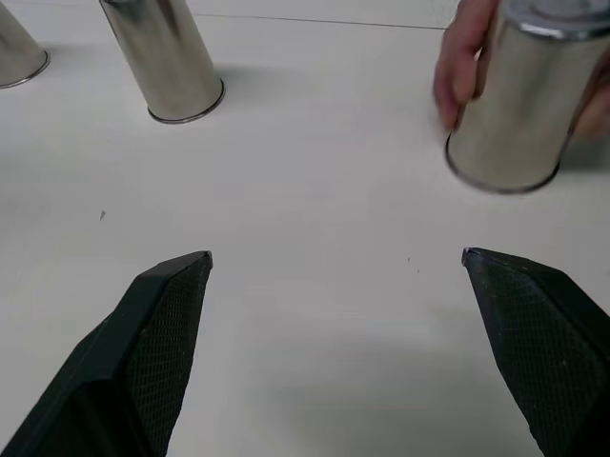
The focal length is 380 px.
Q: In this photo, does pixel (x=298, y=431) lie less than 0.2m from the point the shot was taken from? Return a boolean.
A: true
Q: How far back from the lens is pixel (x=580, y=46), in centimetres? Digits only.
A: 14.4
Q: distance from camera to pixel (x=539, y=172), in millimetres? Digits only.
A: 195
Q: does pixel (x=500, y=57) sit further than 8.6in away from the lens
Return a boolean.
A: false
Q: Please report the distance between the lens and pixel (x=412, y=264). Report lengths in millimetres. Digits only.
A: 178
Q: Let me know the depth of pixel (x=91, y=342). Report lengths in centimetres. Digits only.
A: 6.2
